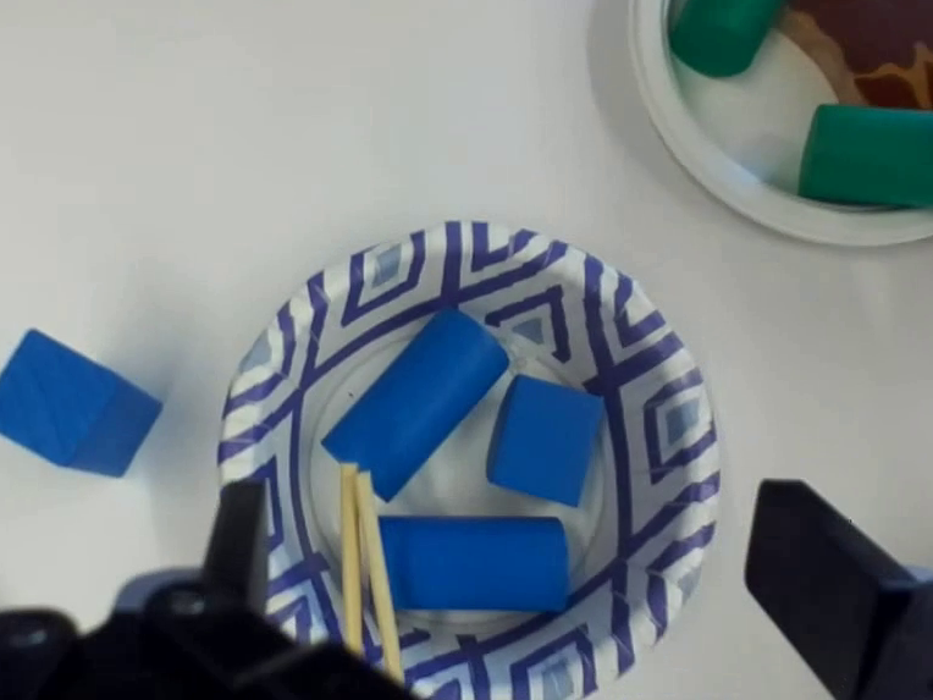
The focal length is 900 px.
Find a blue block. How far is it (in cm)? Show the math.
Location: (62, 407)
Opposite edges: (42, 458), (96, 363)
Size in pixels = √((96 - 42)² + (458 - 363)²) = 109 px
Real size ≈ 2.9 cm
Depth = focal length · real size / size in pixels = 900 · 2.9 / 109 = 23.9 cm
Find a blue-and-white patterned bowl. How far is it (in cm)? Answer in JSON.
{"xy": [583, 331], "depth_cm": 26.6}
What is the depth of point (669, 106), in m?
0.301
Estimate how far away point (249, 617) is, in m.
0.114
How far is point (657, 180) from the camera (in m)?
0.311
